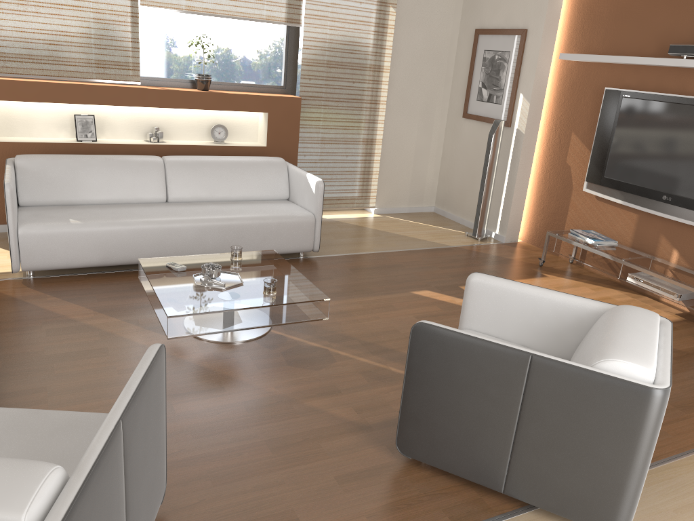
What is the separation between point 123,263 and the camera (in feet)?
14.0

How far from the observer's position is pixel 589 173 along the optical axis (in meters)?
5.21

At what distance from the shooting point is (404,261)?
16.8 ft

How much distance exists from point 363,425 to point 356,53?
420 cm

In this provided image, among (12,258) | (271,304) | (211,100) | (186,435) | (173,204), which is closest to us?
(186,435)

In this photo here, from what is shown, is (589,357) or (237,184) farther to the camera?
(237,184)

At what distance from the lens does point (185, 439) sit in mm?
2558

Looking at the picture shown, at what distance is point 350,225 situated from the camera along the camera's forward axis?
6068mm

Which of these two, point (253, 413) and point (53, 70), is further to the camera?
point (53, 70)

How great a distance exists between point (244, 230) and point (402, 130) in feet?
8.53

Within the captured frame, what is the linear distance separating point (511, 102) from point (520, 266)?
63.9 inches

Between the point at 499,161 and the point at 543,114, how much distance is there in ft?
1.93

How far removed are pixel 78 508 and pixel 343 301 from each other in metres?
2.94

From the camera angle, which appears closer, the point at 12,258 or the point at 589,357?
the point at 589,357

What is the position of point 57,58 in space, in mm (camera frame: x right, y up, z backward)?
(-2301, 1601, -4773)

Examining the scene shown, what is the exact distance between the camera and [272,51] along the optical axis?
5.80m

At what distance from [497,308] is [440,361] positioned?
2.32 ft

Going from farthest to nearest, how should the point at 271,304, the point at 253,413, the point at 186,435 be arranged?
1. the point at 271,304
2. the point at 253,413
3. the point at 186,435

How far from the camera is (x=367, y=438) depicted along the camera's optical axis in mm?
2681

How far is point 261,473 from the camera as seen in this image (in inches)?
94.3

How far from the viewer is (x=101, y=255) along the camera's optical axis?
4.17 m

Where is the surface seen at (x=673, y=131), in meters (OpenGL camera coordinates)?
(2.45, 0.97, -4.50)

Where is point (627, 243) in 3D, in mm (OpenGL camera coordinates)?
(2346, 139, -5020)
